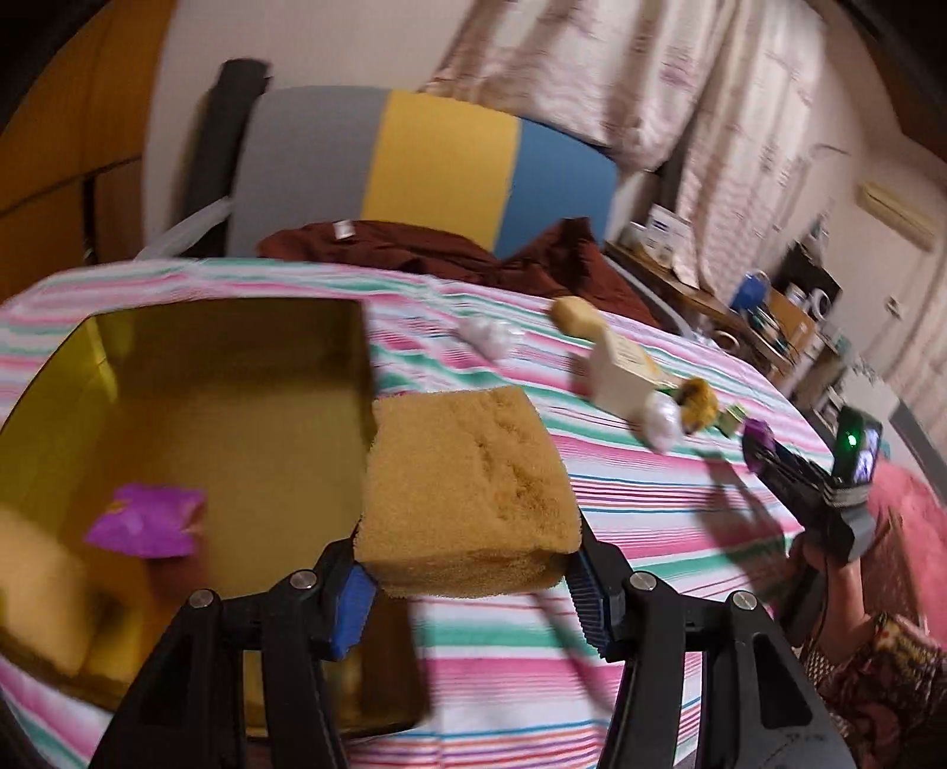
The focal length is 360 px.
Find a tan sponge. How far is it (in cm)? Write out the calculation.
Position in the image: (468, 491)
Opposite edges: (363, 501), (571, 486)
Size in pixels = √((571 − 363)² + (501 − 486)²) = 209 px
Physical size ≈ 6.0 cm
Distance from the camera = focal length × physical size / size in pixels = 360 × 6.0 / 209 = 10.3 cm
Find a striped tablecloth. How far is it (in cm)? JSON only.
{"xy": [640, 509], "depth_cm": 24.9}
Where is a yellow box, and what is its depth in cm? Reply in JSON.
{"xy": [225, 391], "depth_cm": 22.9}
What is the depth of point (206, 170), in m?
0.658
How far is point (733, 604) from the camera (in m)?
0.058
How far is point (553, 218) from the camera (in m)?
0.955
